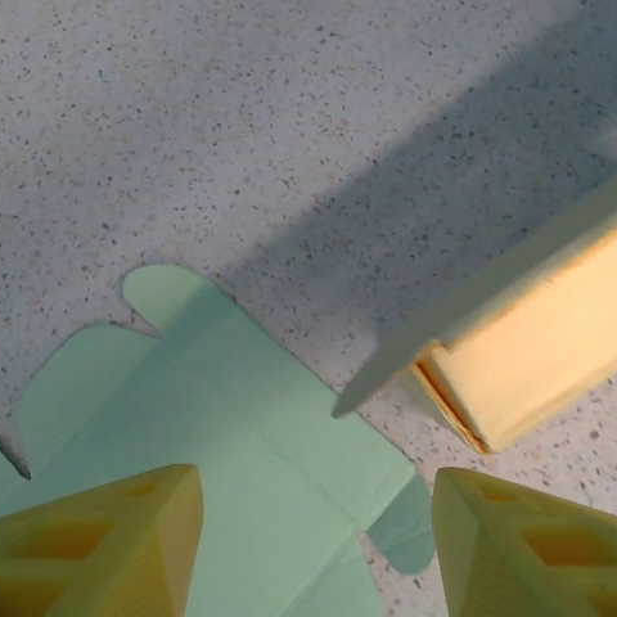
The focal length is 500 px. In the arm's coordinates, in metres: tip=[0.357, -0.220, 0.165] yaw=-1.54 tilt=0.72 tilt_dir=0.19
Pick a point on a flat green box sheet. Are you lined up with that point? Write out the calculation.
Flat green box sheet: at (246, 476)
Going straight down, the gripper lands at: (363, 454)
Error right in the image ≈ -0.058 m
Error up in the image ≈ -0.010 m
Image right, in the arm's axes = (cos(yaw), sin(yaw)) = (cos(-1.54), sin(-1.54)) = (0.031, -1.000)
Image up, in the arm's axes = (-sin(yaw), cos(yaw)) = (1.000, 0.031)
Move = error right × image right + error up × image up = -0.058 × (0.031, -1.000) + (-0.010) × (1.000, 0.031) = (-0.012, 0.058) m
Target = tip + move = (0.357, -0.220) + (-0.012, 0.058) = (0.345, -0.162) m
Distance to move = √((-0.012)² + 0.058²) = 0.059 m
Lined up (within 0.02 m)? 0.059 ≥ 0.02, so no
